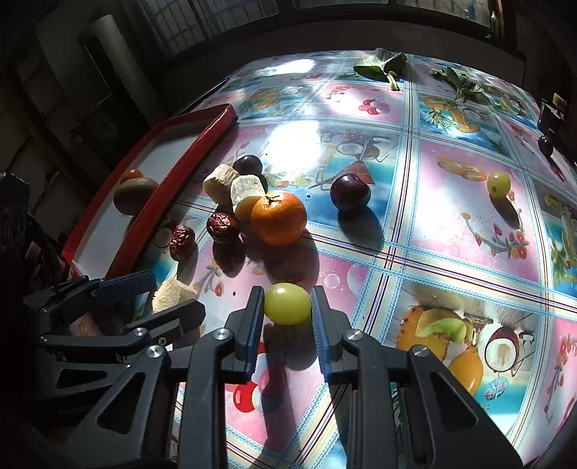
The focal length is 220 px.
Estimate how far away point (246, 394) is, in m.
0.10
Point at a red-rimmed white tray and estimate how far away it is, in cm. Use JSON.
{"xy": [105, 245], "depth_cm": 21.7}
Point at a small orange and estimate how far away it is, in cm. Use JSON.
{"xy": [279, 214], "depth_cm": 13.0}
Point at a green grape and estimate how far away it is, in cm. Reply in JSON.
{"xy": [287, 302], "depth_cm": 11.1}
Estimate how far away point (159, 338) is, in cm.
9.1
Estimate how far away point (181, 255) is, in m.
0.16
